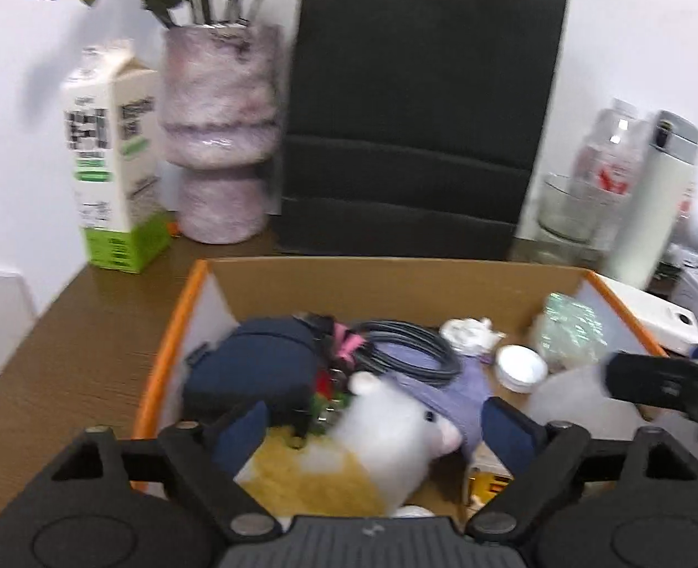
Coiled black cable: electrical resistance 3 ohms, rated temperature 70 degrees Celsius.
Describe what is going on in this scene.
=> An open box with orange edges sits on a brown table and holds a jumble of items, including a soft toy, a dark pouch and a coiled black cable. Behind it are a carton, a marbled vase, a dark chair back, a glass and some bottles. Black gripper jaws reach in from the bottom of the view.
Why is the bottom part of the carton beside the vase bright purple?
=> The bottom part of that carton is actually green, not purple.
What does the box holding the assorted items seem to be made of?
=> It looks like it is made of cardboard.
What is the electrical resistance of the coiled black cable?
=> The coiled black cable has an electrical resistance of 3 ohms.
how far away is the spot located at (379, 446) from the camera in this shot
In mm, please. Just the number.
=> 188
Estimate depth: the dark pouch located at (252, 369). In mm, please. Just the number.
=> 203
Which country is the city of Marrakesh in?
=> Morocco
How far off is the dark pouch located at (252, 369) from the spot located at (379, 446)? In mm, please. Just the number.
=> 74
